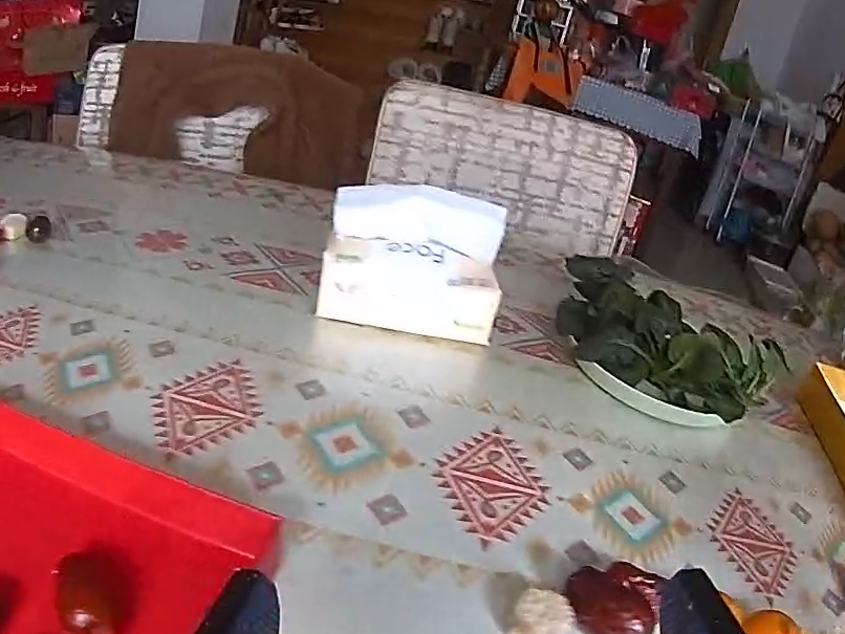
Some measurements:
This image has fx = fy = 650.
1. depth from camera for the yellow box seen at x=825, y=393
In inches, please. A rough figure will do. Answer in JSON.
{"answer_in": 21}
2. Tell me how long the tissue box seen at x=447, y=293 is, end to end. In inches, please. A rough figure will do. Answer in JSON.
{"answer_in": 5}
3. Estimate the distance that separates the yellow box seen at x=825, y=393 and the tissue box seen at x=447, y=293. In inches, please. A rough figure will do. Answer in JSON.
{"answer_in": 14}
